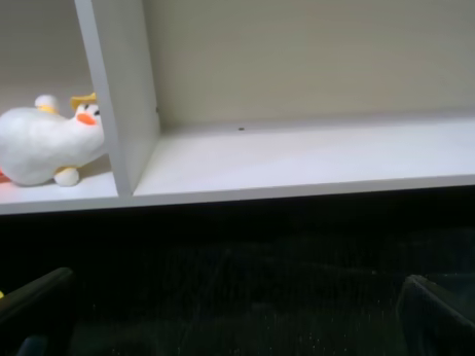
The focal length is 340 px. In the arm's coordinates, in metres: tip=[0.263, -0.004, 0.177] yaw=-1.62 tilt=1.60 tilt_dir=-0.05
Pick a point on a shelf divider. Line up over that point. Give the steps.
Shelf divider: pixel (117, 89)
Where the gripper would land: below the image
Offset right in the image ≈ -0.110 m
Offset up in the image ≈ 0.218 m
Image right, in the arm's axes = (cos(yaw), sin(yaw)) = (cos(-1.62), sin(-1.62)) = (-0.049, -0.999)
Image up, in the arm's axes = (-sin(yaw), cos(yaw)) = (0.999, -0.049)
Move = offset right · image right + offset up · image up = -0.110 · (-0.049, -0.999) + 0.218 · (0.999, -0.049) = (0.223, 0.099) m
Goal = tip + move = (0.263, -0.004) + (0.223, 0.099) = (0.486, 0.095) m
Length of the move = √(0.223² + 0.099²) = 0.244 m
Lined up already (within 0.02 m)? 0.244 ≥ 0.02, so no
